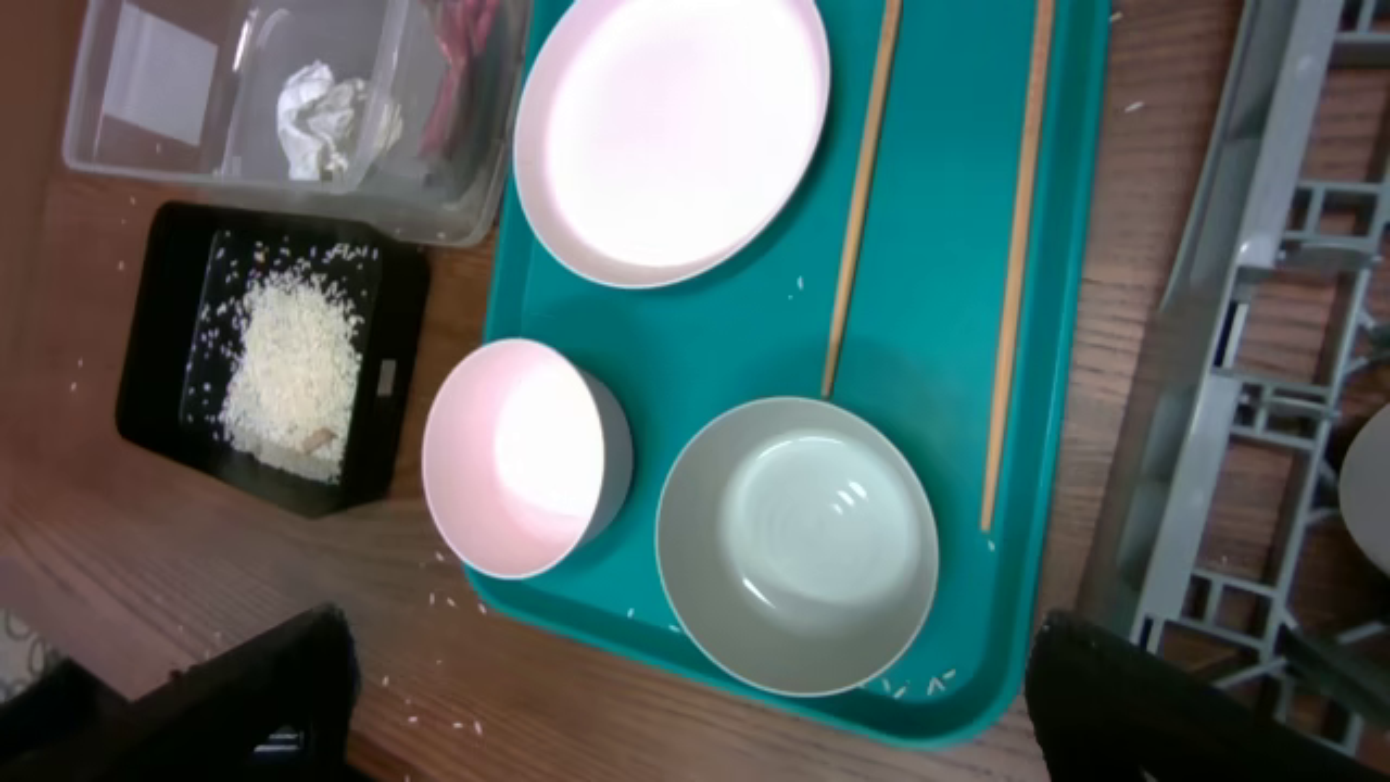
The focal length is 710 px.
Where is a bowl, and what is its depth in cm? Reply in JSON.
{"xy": [793, 513], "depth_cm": 33.0}
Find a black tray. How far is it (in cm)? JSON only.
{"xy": [200, 253], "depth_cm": 56.3}
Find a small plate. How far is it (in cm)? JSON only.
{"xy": [678, 85], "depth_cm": 37.7}
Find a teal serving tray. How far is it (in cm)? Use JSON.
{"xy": [702, 346], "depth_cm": 36.4}
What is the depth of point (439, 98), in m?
0.382
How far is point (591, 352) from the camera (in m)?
0.395
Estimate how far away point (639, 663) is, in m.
0.370
